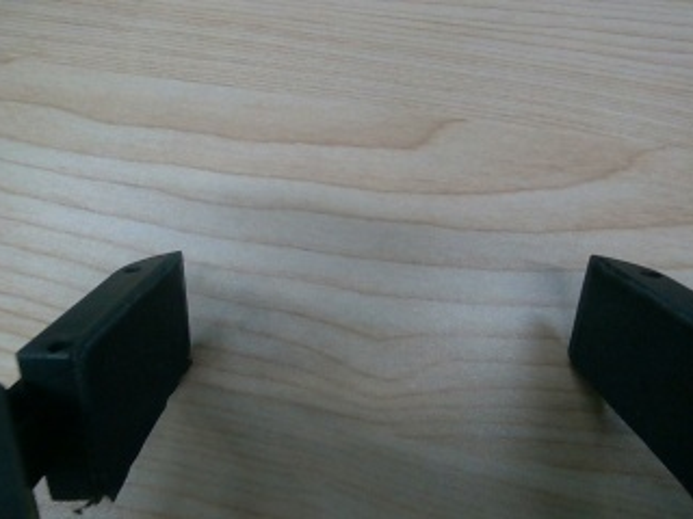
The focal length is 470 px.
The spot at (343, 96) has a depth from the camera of 0.136m.
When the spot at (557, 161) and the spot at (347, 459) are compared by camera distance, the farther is the spot at (557, 161).
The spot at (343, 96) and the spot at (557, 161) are 0.061m apart.
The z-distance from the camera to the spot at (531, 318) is 0.106m.
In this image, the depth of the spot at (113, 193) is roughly 0.119m.
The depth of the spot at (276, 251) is 0.112m.
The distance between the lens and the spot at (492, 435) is 0.094m.
